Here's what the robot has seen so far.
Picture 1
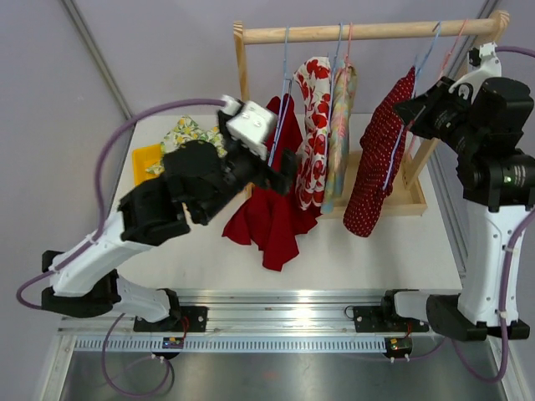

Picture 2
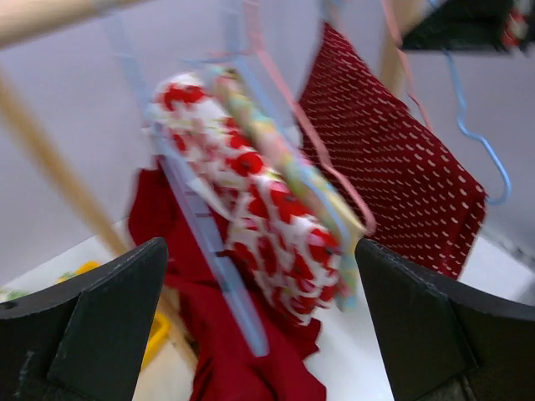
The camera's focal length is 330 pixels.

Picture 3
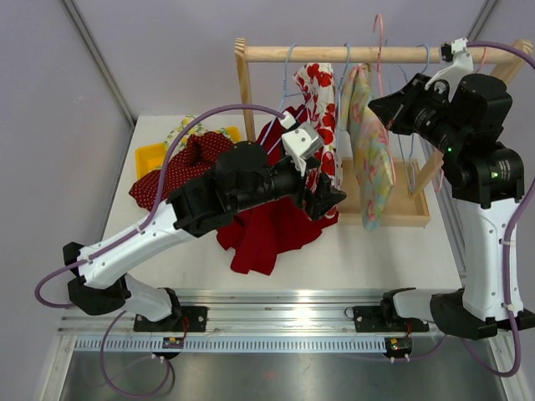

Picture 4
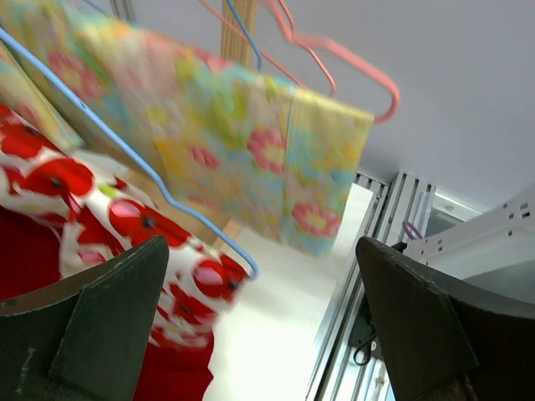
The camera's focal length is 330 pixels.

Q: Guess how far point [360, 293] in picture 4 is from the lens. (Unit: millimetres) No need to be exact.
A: Roughly 577 mm from the viewpoint.
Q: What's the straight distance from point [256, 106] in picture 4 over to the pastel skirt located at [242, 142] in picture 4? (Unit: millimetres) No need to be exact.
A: 39 mm
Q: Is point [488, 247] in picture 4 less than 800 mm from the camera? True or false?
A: true
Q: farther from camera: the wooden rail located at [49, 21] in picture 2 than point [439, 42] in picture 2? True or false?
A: false
